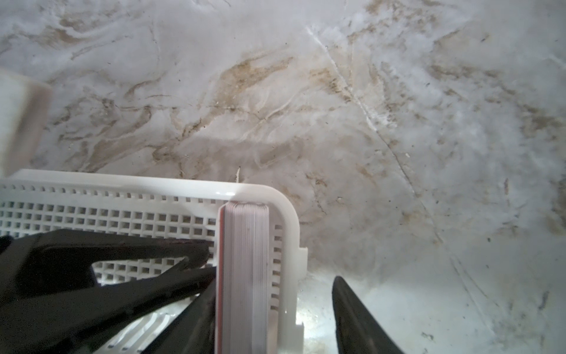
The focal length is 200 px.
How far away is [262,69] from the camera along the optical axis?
149mm

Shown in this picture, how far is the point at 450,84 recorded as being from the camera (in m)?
0.134

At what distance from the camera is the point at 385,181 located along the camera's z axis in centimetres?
13.5

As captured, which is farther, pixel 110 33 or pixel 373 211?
pixel 110 33

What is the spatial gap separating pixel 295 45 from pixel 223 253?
14.2 cm

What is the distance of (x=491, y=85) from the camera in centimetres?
13.2

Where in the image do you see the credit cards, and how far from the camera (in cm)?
(245, 269), 7.9 cm

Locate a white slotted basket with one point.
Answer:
(153,183)

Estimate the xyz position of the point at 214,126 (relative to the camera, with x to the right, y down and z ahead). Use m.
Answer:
(-0.049, -0.035, 0.151)

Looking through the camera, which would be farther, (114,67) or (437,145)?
(114,67)

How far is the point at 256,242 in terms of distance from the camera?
8.2 cm

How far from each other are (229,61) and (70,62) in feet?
0.455

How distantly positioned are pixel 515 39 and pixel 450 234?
128 millimetres

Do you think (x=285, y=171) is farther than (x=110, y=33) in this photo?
No

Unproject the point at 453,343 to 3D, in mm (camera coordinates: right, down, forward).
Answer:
(111, 100, 126)

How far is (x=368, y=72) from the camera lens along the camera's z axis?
0.461ft

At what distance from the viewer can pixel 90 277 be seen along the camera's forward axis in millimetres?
103

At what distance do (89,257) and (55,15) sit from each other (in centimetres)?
20.7

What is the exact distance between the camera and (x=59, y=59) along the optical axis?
16.9 cm
